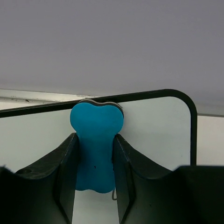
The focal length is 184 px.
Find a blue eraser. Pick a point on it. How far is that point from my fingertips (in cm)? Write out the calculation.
Where the fingertips would meet: at (92, 134), depth ≈ 14.9 cm
Blue eraser: at (96, 135), depth ≈ 13.2 cm
Forward = object depth - fingertip depth = 13.2 - 14.9 = -1.7 cm
Right of the fingertips ≈ 0.3 cm
Down from the fingertips ≈ -0.1 cm
Straight-line distance = √(forward² + right² + down²) = √((-1.7)² + 0.3² + (-0.1)²) = 1.7 cm
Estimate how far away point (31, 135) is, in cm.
17.2
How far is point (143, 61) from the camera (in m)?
0.314
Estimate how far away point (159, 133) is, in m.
0.161
